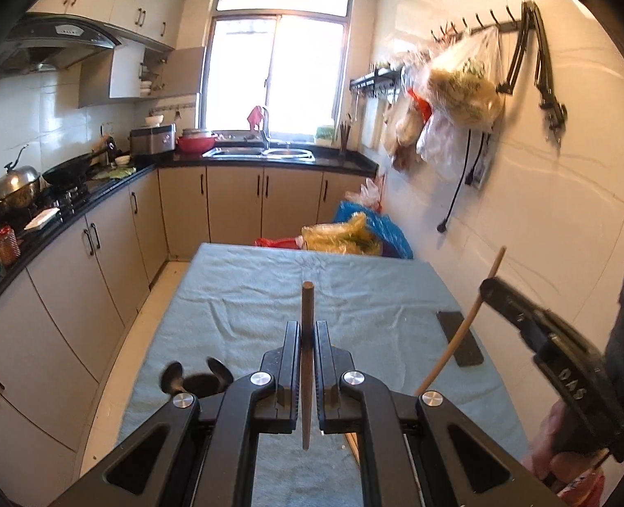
[request] From where the camera is, is point (234, 396) the more distant one compared to point (508, 160)?
[reply] no
[request] What's the range from the camera to point (498, 152)? Roughly is fine.
[reply] 0.54 m
[request] What depth does the camera see point (357, 250) at? Roughly is fine.
[reply] 1.04 m
[request] How far from point (276, 125) is point (357, 250)? Roughly is fine.
[reply] 1.44 m
[request] Point (518, 240) and point (212, 344): distance? Roughly is fine.
[reply] 0.74 m
